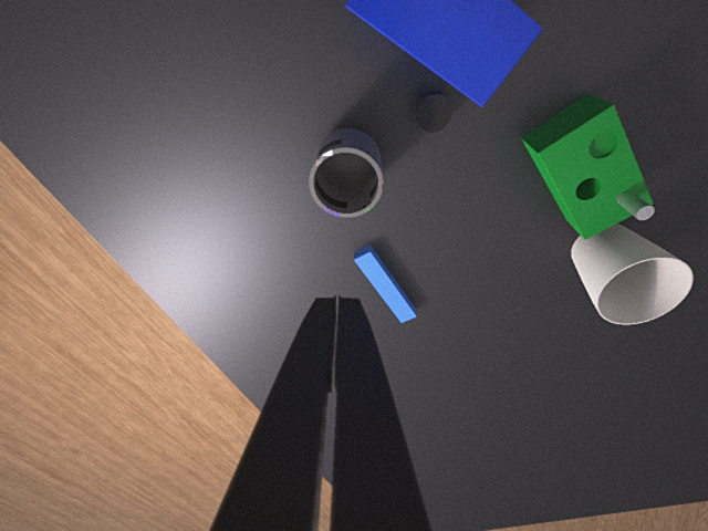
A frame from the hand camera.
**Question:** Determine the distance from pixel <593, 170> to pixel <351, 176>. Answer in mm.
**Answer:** 202

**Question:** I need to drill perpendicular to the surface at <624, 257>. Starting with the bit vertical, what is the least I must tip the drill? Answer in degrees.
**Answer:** 84

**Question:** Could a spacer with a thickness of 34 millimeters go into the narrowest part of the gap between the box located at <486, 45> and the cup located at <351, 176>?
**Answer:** Yes.

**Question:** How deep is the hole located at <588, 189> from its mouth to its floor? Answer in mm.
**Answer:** 20

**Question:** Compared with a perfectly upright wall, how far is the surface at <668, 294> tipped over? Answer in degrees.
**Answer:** 6

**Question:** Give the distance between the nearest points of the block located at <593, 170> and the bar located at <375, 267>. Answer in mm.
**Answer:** 172

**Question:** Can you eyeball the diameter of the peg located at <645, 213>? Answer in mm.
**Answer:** 13

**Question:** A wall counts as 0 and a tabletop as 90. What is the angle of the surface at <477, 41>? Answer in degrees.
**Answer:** 90

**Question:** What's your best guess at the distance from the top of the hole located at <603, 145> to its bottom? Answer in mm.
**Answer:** 4

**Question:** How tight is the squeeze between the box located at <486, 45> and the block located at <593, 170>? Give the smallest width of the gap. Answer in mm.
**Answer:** 81

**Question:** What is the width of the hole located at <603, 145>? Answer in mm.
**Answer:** 22

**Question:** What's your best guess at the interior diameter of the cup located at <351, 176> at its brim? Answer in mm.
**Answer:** 53

